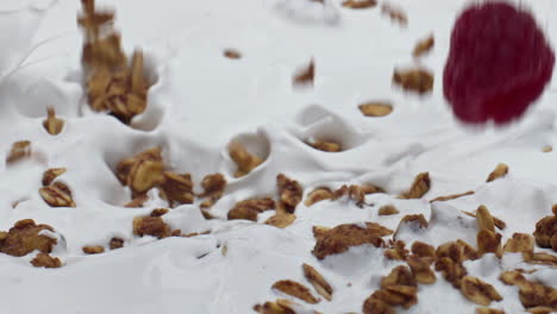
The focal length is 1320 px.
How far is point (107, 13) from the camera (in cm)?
37.1
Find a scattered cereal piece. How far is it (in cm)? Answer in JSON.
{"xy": [295, 290], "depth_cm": 27.0}
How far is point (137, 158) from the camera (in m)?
0.332
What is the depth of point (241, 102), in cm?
35.5
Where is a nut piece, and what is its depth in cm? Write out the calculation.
Pixel: (349, 238)
Endpoints: (313, 247), (390, 230)
Apparent size = sqrt((390 - 313)**2 + (247 - 230)**2) = 79 px
Actual size ~ 1.7 cm
Distance from the camera = focal length * actual size / apparent size = 1320 * 1.7 / 79 = 28.4 cm
